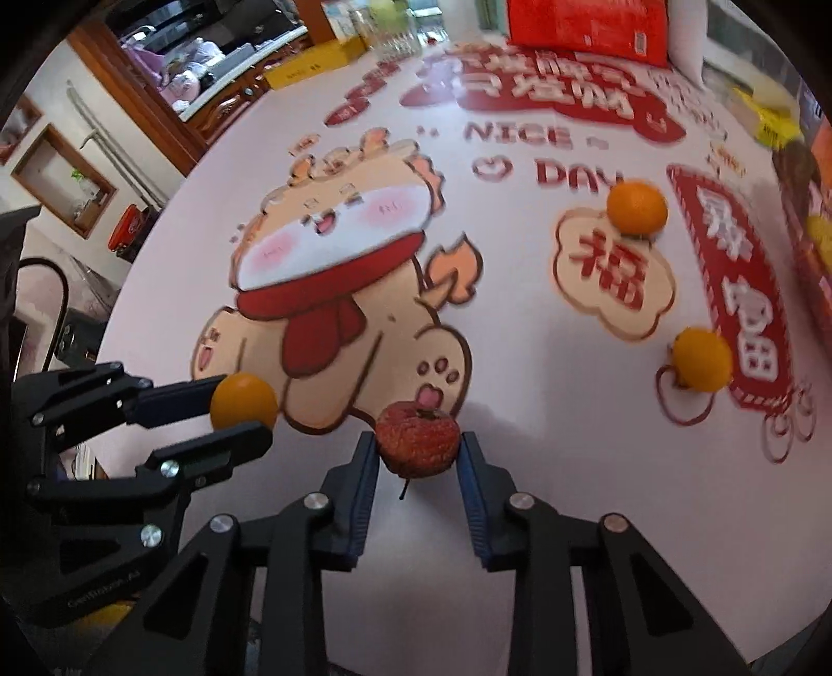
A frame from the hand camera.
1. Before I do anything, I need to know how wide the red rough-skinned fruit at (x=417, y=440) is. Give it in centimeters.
Roughly 3.0 cm.
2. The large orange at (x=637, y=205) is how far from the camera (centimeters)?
Roughly 13.2 cm.
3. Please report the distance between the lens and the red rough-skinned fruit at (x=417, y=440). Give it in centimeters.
Roughly 10.8 cm.
